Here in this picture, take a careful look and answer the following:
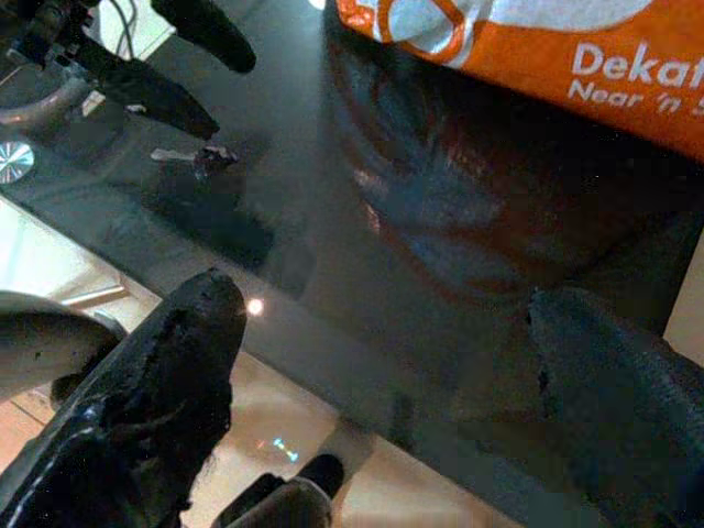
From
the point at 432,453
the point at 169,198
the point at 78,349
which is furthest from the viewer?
the point at 78,349

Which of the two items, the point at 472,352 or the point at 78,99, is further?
the point at 78,99

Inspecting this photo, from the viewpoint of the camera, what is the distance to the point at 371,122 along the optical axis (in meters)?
0.280

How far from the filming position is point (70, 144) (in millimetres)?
275

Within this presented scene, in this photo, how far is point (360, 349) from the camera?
0.740 feet

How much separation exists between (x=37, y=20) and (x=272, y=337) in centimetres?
16.7

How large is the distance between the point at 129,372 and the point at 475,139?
0.833 feet

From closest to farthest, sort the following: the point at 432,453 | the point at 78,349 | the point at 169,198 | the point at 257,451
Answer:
the point at 432,453, the point at 169,198, the point at 78,349, the point at 257,451

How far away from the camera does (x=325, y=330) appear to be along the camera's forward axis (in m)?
0.229

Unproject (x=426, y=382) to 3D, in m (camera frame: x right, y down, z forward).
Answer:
(0.038, 0.061, 0.220)

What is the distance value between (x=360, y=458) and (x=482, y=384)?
0.550 metres

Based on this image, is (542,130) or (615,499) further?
(542,130)

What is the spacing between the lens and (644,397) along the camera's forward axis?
0.066 meters

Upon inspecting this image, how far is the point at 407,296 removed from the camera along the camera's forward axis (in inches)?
9.32

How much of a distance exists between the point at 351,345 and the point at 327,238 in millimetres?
62

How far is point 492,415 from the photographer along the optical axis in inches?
8.38

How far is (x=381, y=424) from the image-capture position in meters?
0.213

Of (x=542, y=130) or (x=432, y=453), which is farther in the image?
(x=542, y=130)

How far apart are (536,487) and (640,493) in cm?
15.8

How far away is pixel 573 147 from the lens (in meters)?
0.269

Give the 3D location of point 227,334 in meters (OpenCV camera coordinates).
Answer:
(-0.025, 0.015, 0.090)

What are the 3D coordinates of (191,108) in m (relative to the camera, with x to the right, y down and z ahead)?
(-0.076, -0.072, 0.211)

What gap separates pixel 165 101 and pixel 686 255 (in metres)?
0.284
